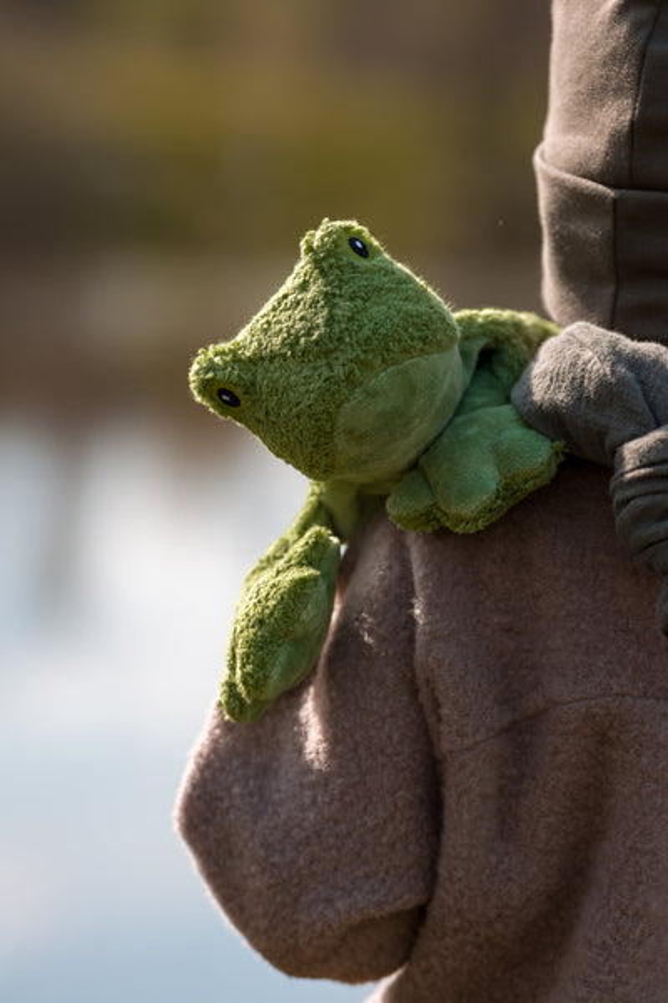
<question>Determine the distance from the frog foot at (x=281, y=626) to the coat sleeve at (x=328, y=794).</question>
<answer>About 0.081 m</answer>
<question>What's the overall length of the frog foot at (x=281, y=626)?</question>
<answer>About 0.092 m</answer>
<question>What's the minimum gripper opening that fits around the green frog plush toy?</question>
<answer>About 0.147 m</answer>
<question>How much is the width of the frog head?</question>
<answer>About 0.097 m</answer>
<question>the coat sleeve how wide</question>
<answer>About 0.111 m</answer>
